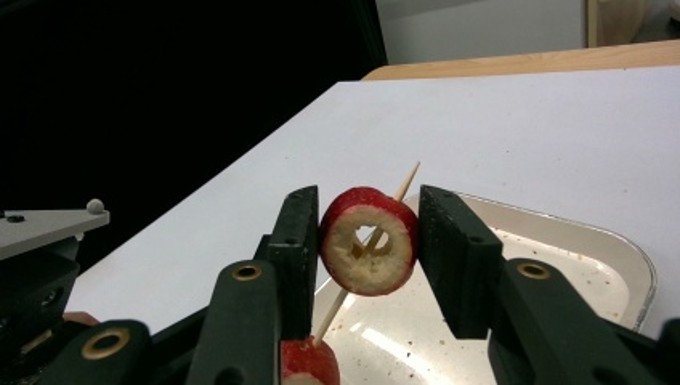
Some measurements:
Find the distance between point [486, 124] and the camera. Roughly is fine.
13 in
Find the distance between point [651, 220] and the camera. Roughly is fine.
8 in
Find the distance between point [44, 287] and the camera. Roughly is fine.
5 in
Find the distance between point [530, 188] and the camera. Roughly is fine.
10 in
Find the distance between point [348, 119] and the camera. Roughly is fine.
19 in
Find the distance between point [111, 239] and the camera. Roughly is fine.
42 in
